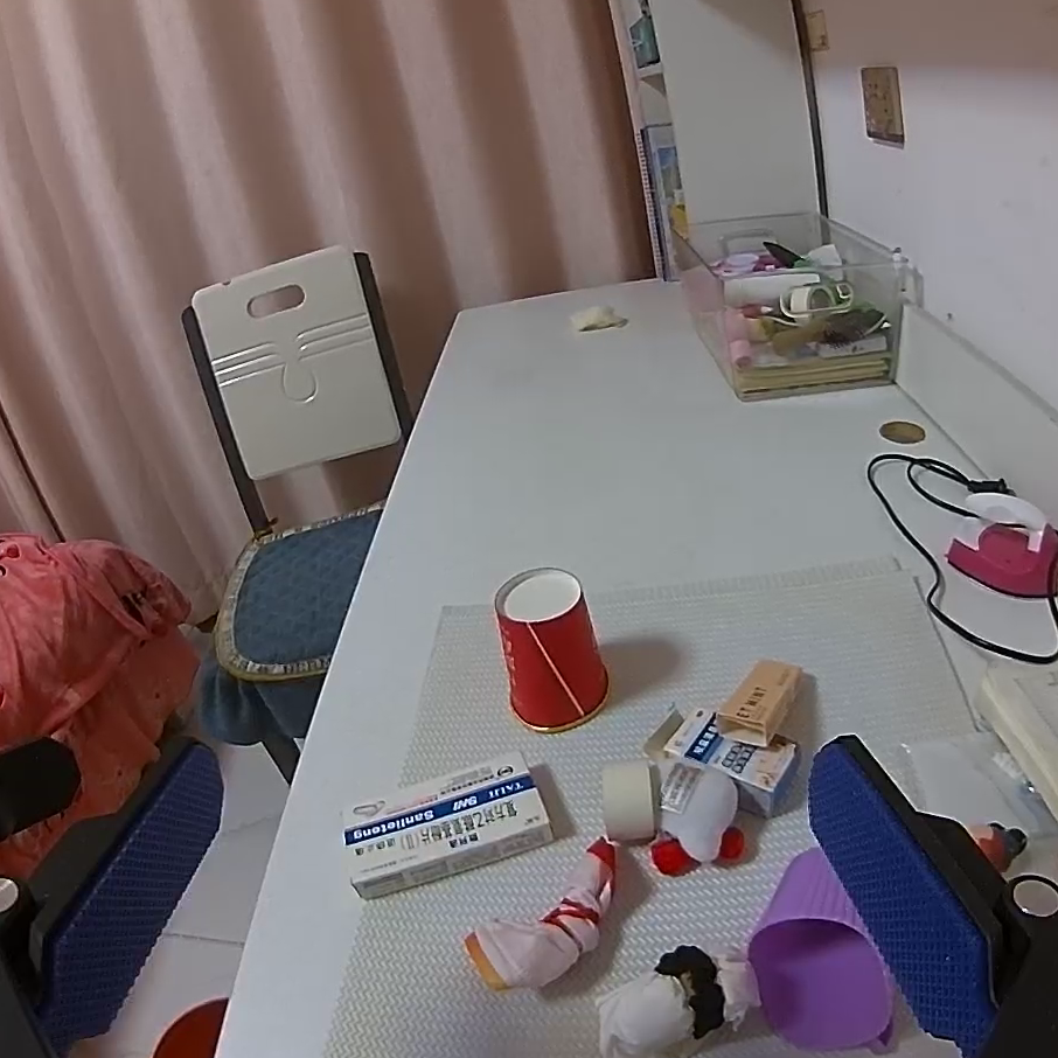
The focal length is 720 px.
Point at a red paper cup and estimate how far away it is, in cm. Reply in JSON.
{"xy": [551, 655], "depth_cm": 41.1}
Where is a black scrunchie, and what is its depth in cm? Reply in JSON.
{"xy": [687, 966], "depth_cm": 25.6}
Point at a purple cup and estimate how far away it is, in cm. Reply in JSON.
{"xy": [823, 981], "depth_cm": 24.1}
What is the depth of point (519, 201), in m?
1.260
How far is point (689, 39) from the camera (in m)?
0.764
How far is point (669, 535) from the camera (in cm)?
58.4
